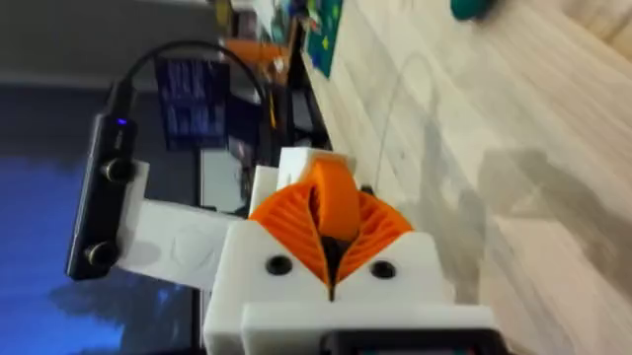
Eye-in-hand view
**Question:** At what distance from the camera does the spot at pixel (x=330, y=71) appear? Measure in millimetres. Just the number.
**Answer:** 656

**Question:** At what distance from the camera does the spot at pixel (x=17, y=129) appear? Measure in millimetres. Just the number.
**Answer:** 2657

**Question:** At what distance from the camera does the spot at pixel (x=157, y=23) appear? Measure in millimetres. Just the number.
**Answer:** 3162

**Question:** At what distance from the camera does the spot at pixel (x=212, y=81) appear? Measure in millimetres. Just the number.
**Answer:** 2029

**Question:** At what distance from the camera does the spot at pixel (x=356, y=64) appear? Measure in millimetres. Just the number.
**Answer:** 541

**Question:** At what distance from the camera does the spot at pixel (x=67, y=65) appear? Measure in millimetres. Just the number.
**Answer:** 2967

